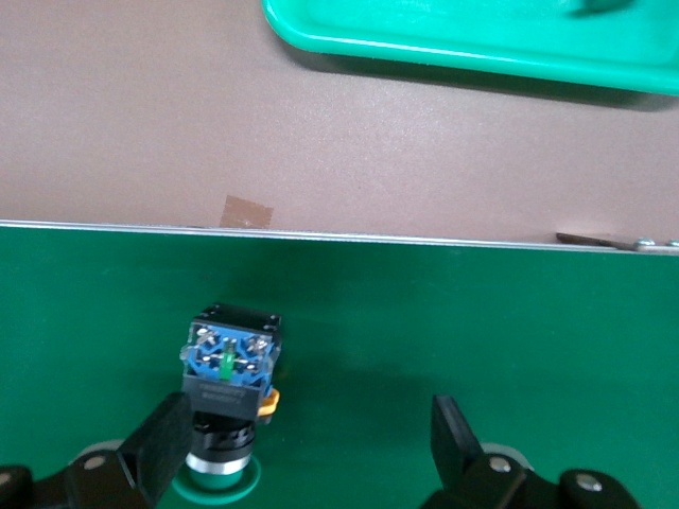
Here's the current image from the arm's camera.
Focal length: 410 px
1. Range to the spot at (x=187, y=309), in cm?
18.7
2. Which is the more distant of the spot at (x=655, y=262) and the spot at (x=467, y=161)?
spot at (x=467, y=161)
3. Need to know how much deeper the spot at (x=155, y=177) is than the spot at (x=314, y=396). Answer in cm.
5.8
4. Roughly how far is the spot at (x=467, y=161) from the spot at (x=187, y=309) in the actual scene, in cm?
17.5
5. i need the depth for the spot at (x=369, y=347)
Answer in cm.
18.8
